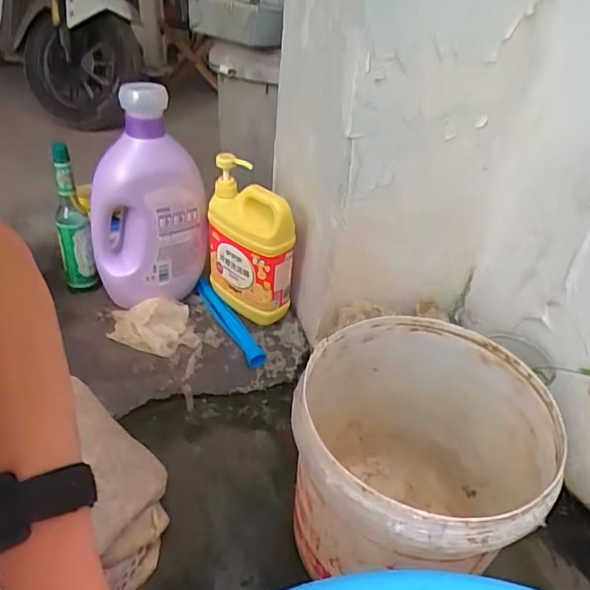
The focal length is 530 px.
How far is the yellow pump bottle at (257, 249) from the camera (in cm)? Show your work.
Endpoints: (249, 162), (249, 320)
Real size ≈ 24.5 cm
Size in the image = 320 − 162 = 158 px
Depth = focal length × real size / size in the image = 530 × 24.5 / 158 = 82.2 cm
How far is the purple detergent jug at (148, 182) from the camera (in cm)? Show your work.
Endpoints: (137, 81), (159, 297)
Real size ≈ 32.9 cm
Size in the image = √((159 − 137)² + (297 − 81)²) = 217 px
Depth = focal length × real size / size in the image = 530 × 32.9 / 217 = 80.4 cm
